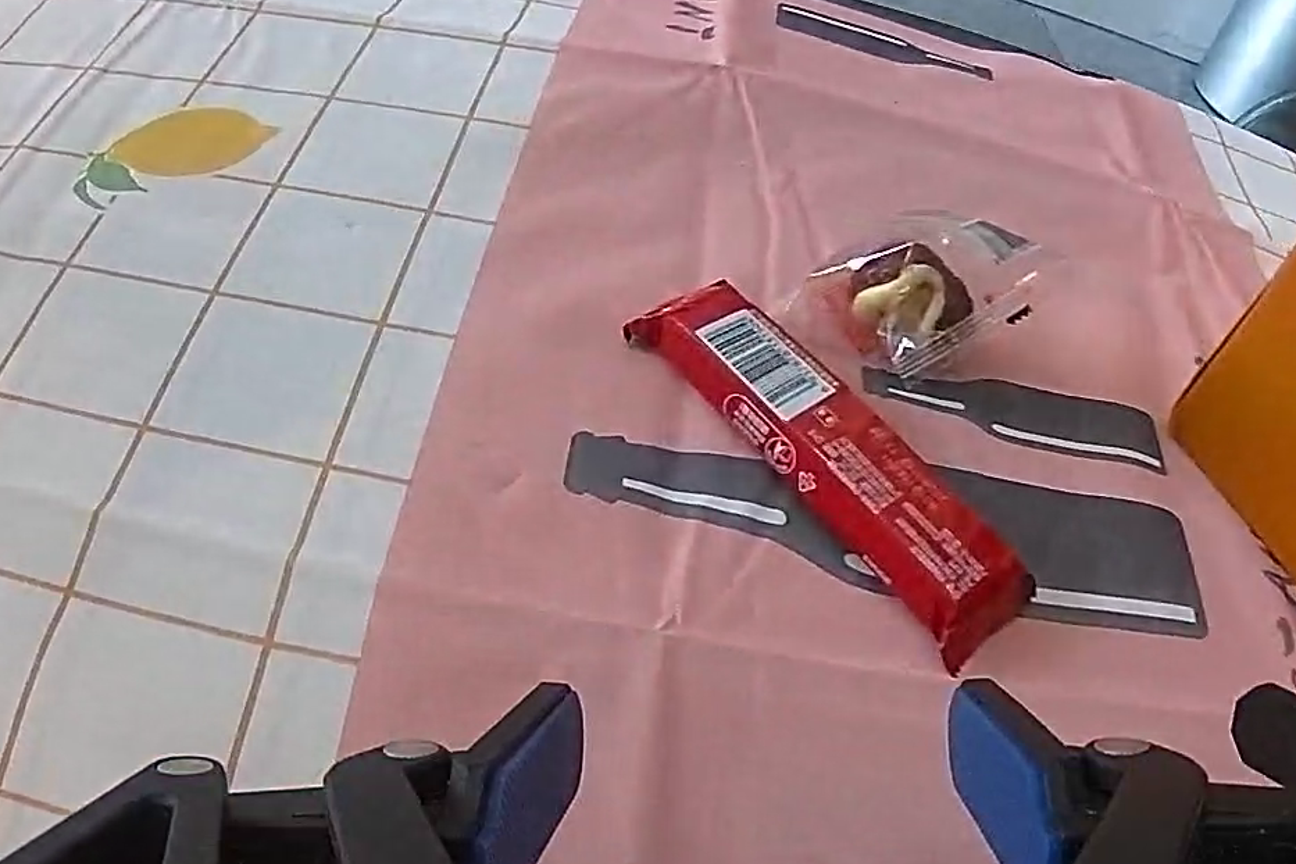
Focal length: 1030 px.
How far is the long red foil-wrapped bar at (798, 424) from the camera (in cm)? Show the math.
Actual size: about 11.8 cm
Opposite edges: (676, 299), (1000, 630)
Size in the image = sqrt((1000 - 676)^2 + (630 - 299)^2) = 463 px
Distance from the camera = focal length * actual size / size in the image = 1030 * 11.8 / 463 = 26.3 cm
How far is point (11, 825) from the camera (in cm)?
15.2
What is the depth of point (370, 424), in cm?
23.6
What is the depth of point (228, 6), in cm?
32.9
